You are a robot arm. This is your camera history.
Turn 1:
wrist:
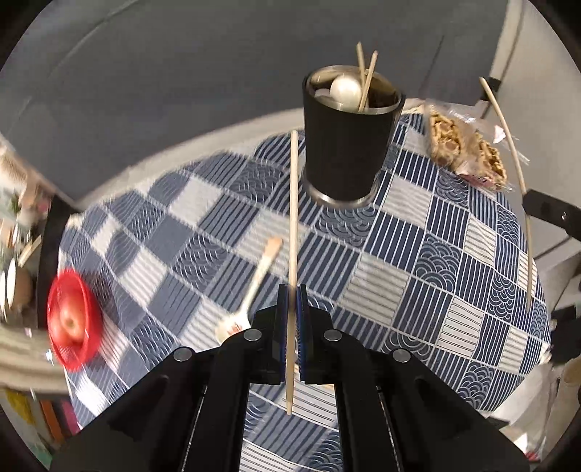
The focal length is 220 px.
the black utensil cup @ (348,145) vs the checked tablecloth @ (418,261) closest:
the black utensil cup
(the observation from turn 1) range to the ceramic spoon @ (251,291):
26 cm
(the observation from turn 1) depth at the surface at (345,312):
25 cm
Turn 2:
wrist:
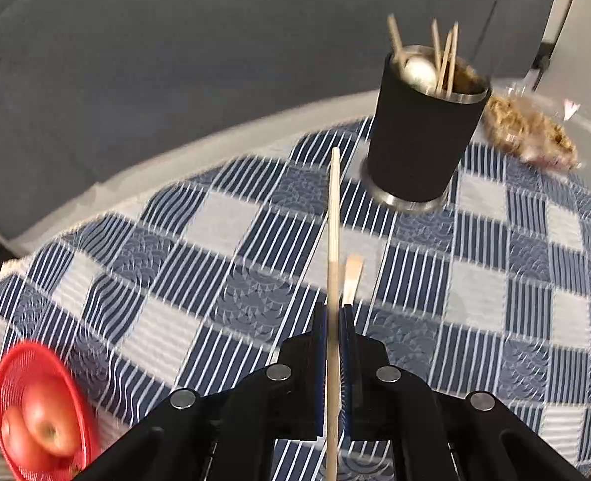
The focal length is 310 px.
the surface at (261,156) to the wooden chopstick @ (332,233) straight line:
29 cm
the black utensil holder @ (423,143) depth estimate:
26 cm
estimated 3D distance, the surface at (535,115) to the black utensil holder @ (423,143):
36 cm
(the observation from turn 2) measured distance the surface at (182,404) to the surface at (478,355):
29 cm
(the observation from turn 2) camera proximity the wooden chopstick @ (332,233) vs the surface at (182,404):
the surface at (182,404)
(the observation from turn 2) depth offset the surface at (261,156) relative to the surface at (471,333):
14 cm
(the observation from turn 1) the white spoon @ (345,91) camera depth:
21 cm
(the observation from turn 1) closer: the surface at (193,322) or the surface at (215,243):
the surface at (193,322)
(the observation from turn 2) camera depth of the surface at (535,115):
39 cm
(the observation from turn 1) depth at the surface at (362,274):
27 cm
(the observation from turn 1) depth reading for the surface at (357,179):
25 cm
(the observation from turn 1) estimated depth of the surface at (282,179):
34 cm
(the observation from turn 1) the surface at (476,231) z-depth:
27 cm
